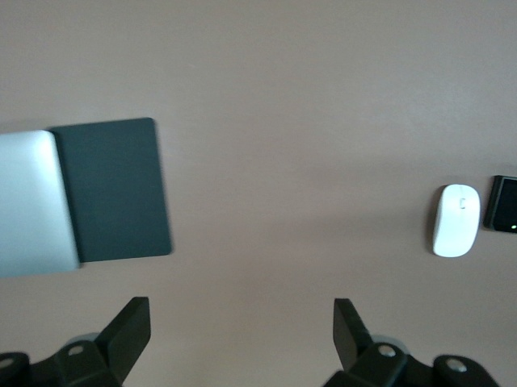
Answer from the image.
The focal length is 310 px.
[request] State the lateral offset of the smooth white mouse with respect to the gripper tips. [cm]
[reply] right: 29.9 centimeters
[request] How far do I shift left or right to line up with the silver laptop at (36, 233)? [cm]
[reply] left: 32.6 centimeters
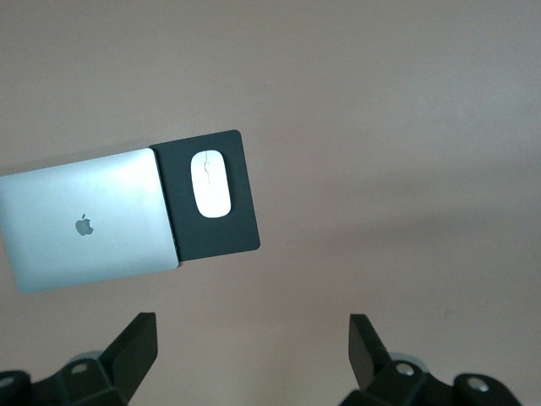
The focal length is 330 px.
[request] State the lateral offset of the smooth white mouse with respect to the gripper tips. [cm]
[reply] left: 9.8 centimeters
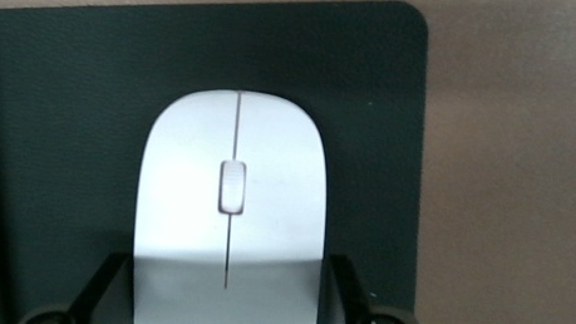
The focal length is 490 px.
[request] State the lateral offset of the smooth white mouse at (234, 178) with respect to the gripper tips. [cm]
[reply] right: 0.3 centimeters
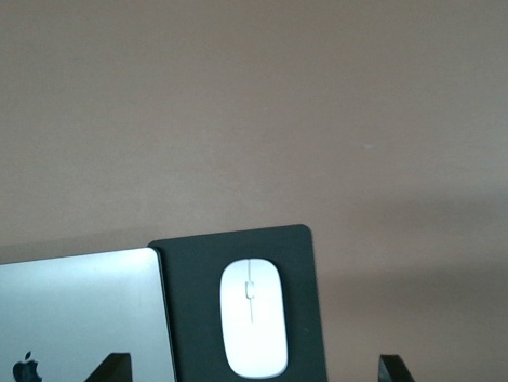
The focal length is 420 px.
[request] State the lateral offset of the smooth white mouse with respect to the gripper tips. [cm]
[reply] left: 1.7 centimeters
